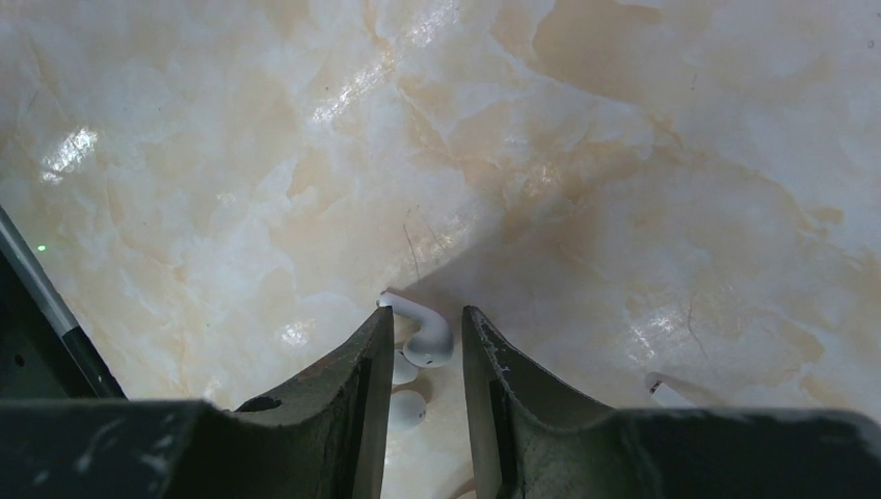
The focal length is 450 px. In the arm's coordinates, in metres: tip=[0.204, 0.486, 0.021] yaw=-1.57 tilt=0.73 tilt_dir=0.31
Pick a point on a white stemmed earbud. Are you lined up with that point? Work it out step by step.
White stemmed earbud: at (405, 371)
Where the gripper would land, going straight down: (433, 309)
Offset right in the picture: about -0.009 m
Offset up in the picture: about -0.022 m
Picture right, in the arm's axes = (cos(yaw), sin(yaw)) = (cos(-1.57), sin(-1.57)) = (0.001, -1.000)
Picture up, in the arm's axes = (-sin(yaw), cos(yaw)) = (1.000, 0.001)
Move = offset right * picture right + offset up * picture up = -0.009 * (0.001, -1.000) + (-0.022) * (1.000, 0.001) = (-0.022, 0.009) m
Target = tip + move = (0.204, 0.486) + (-0.022, 0.009) = (0.182, 0.495) m
Distance to move = sqrt((-0.022)^2 + 0.009^2) = 0.024 m
Lined up (within 0.02 m)? 0.024 >= 0.02, so no
